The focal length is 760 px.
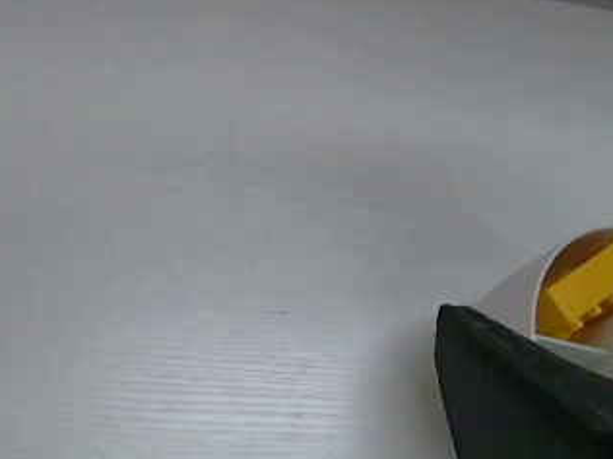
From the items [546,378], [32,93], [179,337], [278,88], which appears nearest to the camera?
[546,378]

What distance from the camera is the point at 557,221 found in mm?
518

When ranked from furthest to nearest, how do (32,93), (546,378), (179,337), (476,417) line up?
(32,93) → (179,337) → (476,417) → (546,378)

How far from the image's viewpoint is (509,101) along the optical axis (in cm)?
55.2

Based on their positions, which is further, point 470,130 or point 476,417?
point 470,130

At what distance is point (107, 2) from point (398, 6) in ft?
0.689

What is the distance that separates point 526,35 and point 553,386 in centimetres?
53.3

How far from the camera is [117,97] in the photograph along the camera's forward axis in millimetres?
432

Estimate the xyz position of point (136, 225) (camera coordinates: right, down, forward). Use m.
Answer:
(-0.092, -0.002, 0.402)

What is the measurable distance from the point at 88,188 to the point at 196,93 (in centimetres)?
9.5

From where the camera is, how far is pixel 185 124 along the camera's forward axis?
44.2 centimetres

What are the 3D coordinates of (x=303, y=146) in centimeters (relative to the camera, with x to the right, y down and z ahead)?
(-0.3, -5.1, 46.7)

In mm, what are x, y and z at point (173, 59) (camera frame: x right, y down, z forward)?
(-81, -104, 459)

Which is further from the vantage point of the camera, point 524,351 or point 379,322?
point 379,322

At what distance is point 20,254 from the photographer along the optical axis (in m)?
0.371

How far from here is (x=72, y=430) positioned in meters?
0.345

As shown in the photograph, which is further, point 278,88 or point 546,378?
point 278,88

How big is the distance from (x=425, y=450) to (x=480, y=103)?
249 mm

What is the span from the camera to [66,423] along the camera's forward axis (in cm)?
34.5

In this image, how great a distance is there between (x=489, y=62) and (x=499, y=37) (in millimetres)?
29

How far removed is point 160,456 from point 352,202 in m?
0.190

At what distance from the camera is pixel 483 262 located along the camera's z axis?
1.574ft

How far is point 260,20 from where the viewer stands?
1.636 ft
